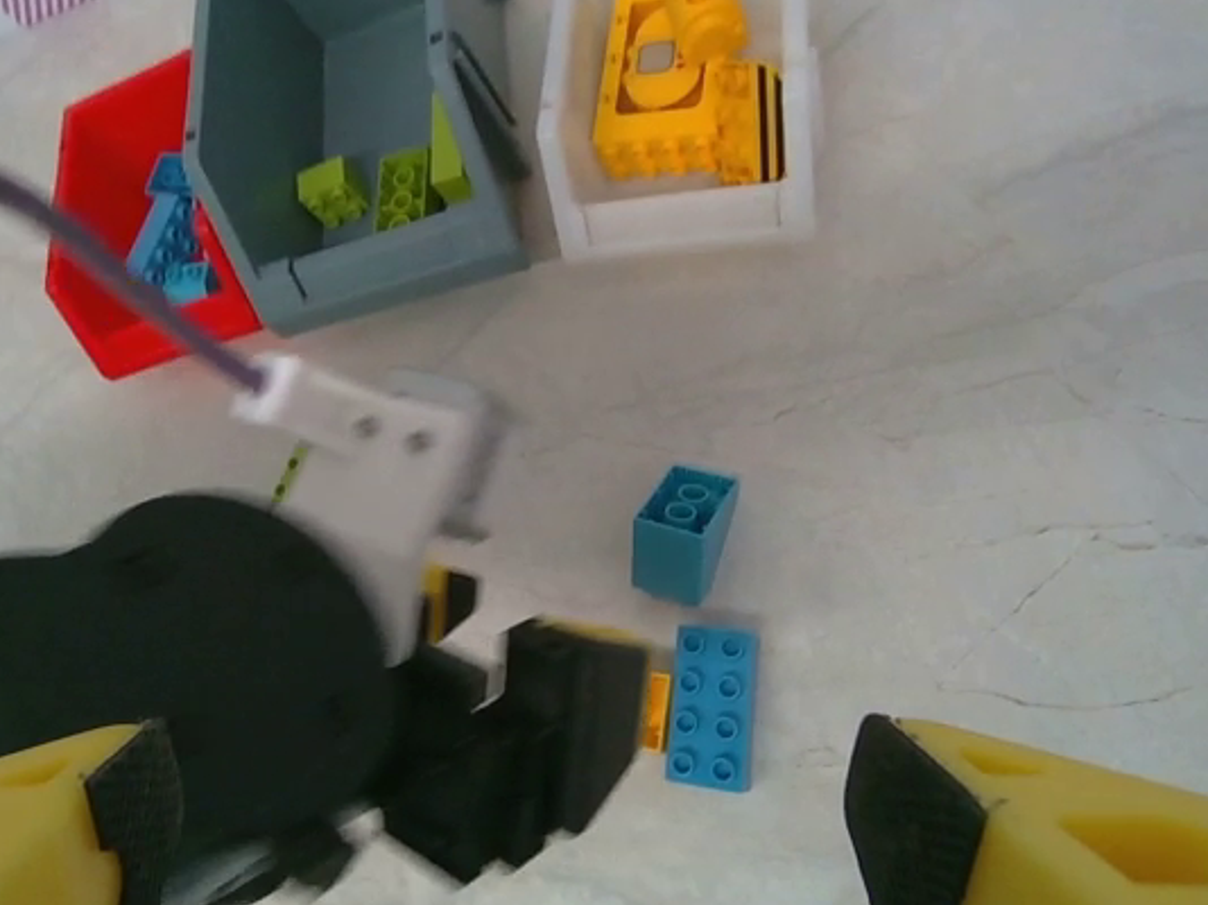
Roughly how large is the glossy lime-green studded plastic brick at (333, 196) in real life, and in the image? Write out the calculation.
Actual span ≈ 3.7 cm
Edge pixels: (318, 166), (347, 222)
Apparent span = √((347 - 318)² + (222 - 166)²) = 63 px
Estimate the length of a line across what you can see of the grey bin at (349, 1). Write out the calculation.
Actual span ≈ 16.8 cm
Edge pixels: (188, 110), (510, 110)
Apparent span = 510 - 188 = 322 px
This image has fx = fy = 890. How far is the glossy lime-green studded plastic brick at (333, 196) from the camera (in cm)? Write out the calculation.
Depth = focal length × actual span / apparent span = 890 × 3.7 / 63 = 52.3 cm
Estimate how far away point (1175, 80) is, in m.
0.385
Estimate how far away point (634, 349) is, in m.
0.448
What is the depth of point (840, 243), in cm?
42.3
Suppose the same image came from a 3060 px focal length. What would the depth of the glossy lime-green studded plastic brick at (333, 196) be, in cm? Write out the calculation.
Depth = focal length × actual span / apparent span = 3060 × 3.7 / 63 = 179.7 cm
